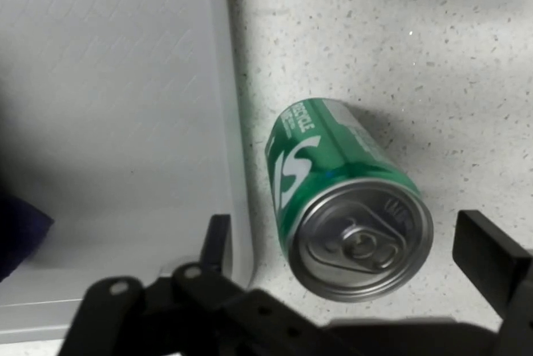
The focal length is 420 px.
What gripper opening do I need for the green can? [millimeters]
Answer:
Roughly 49 millimeters.
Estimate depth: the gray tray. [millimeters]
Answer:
Roughly 228 millimeters.
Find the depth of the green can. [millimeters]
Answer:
Roughly 144 millimeters.
